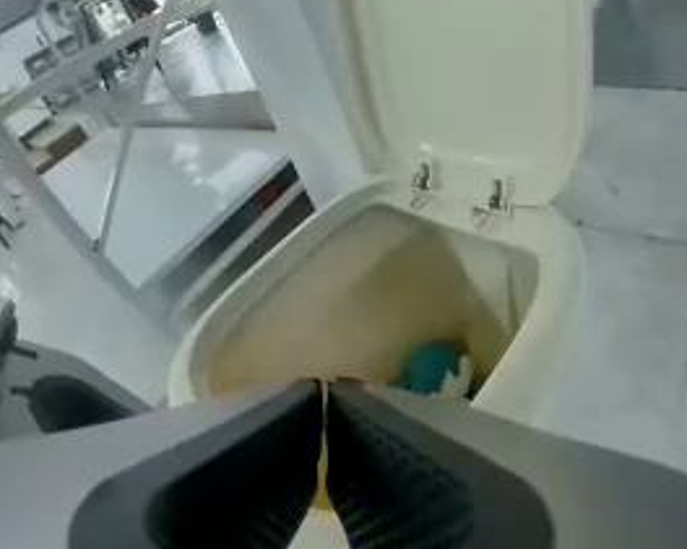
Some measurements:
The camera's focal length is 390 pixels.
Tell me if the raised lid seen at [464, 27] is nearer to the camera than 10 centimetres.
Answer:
nope
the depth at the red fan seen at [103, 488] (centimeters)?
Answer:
red fan not visible
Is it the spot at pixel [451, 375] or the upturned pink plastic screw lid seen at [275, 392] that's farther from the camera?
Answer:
upturned pink plastic screw lid not visible
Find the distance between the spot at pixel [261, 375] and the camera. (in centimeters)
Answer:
33.9 centimetres
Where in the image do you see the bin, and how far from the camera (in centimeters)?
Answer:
[251, 321], 31.1 centimetres
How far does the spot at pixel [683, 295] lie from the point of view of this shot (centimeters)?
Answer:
52.9 centimetres
